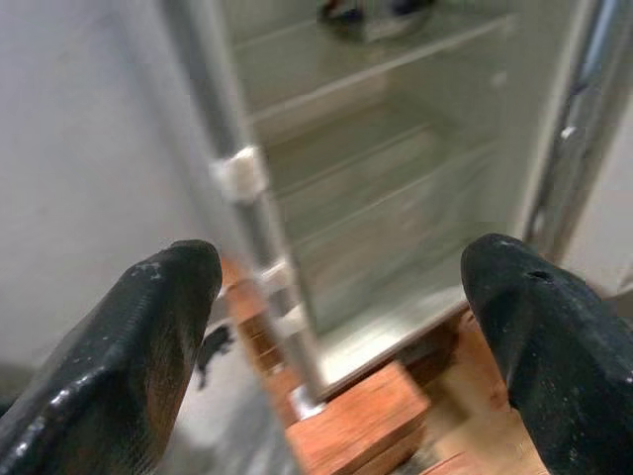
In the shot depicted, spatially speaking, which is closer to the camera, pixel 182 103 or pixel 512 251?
pixel 512 251

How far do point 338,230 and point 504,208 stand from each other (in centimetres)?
29.1

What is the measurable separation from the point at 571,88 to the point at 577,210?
18.0 cm

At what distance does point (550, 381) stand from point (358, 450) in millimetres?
586

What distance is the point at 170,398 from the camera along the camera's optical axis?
7.3 centimetres

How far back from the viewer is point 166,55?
250mm

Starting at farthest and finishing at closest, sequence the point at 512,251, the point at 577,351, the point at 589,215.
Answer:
the point at 589,215 > the point at 512,251 > the point at 577,351

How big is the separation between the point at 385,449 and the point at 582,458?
0.639m

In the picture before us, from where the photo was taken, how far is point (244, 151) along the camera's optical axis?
1.013 ft

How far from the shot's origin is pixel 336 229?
54.4 centimetres

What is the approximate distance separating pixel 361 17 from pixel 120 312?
49.1 cm

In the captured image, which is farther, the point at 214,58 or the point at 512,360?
the point at 214,58

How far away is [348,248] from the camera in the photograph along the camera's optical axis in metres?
0.586

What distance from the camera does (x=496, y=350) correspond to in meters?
0.085

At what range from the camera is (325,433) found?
0.598 metres

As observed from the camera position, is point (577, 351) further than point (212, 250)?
No

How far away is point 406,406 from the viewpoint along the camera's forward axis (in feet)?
2.009

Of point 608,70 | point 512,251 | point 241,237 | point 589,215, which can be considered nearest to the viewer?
point 512,251

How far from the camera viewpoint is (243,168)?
0.314 metres

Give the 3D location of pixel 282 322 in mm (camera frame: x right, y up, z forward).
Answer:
(-40, -95, 451)

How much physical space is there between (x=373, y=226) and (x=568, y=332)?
0.526 m

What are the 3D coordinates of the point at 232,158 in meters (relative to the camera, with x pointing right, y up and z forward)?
(-0.065, 0.060, 0.305)

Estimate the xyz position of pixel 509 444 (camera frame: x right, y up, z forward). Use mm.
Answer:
(351, -379, 730)
